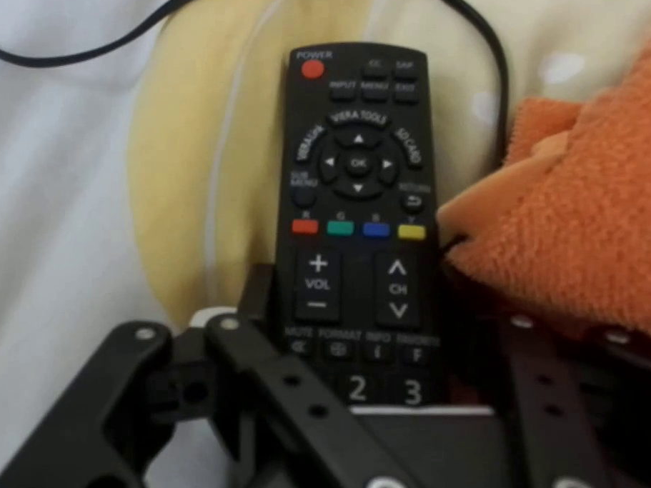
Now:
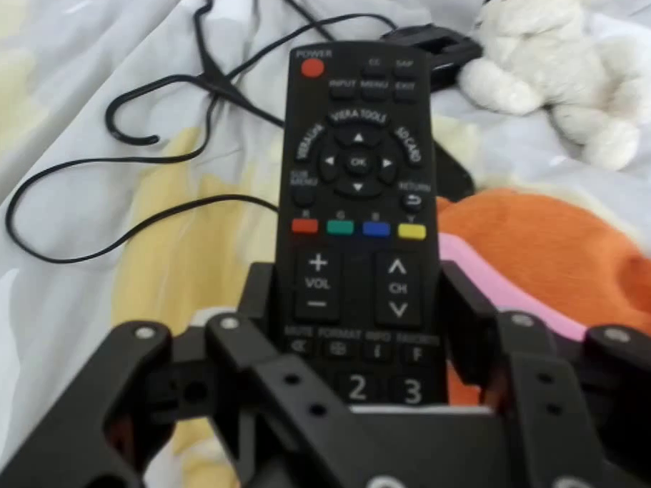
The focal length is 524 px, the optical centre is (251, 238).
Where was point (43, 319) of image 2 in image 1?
out of view
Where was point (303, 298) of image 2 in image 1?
moved
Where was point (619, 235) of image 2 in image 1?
out of view
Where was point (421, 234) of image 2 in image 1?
moved
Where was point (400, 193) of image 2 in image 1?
moved
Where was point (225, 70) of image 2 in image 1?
out of view
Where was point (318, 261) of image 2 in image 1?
moved
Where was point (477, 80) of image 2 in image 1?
out of view
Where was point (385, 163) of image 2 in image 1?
moved
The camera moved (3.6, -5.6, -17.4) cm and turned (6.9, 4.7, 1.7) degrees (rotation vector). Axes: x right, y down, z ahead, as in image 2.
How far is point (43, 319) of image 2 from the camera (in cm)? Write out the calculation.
Match in image 1: out of view, so can't triangulate
Depth by eye: about 35.3 cm
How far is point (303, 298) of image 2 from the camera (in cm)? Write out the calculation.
Match in image 1: it moved, so can't triangulate
Depth by eye: about 14.8 cm
